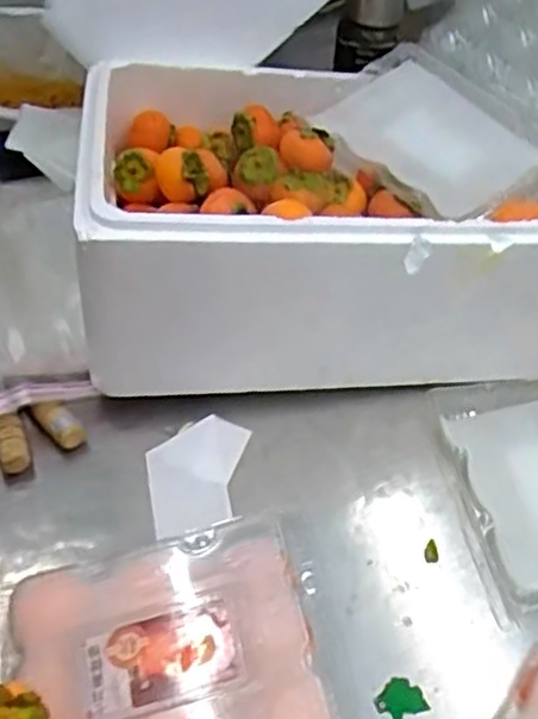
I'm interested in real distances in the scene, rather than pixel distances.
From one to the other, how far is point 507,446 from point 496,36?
1.367 ft

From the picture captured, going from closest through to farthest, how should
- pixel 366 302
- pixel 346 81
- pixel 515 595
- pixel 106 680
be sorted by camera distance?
pixel 106 680
pixel 515 595
pixel 366 302
pixel 346 81

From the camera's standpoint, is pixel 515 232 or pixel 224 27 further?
pixel 224 27

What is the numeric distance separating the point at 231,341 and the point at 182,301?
0.221ft

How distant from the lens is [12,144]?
902 mm

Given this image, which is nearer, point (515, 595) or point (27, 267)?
point (515, 595)

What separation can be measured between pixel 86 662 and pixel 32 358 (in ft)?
1.06

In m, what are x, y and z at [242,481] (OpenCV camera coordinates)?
(-0.022, 0.105, 0.669)

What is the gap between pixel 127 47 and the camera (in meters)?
0.98

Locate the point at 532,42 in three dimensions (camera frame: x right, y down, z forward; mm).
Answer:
(271, -326, 760)

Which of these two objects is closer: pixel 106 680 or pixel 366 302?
pixel 106 680

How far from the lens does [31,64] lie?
986 millimetres

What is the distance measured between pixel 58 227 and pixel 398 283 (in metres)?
0.44

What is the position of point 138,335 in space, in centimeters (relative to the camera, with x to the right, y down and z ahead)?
(-10.7, -2.1, 64.2)

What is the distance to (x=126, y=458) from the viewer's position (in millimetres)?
688

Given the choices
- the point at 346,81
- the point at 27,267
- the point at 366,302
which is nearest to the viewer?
the point at 366,302

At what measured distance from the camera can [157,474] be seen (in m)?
0.67

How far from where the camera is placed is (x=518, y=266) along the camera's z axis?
0.64 m

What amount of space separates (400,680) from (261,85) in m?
0.56

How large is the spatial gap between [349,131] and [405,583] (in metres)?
0.42

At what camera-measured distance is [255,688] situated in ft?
1.56

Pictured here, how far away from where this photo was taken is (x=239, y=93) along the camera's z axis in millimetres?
765

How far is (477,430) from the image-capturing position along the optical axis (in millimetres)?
705
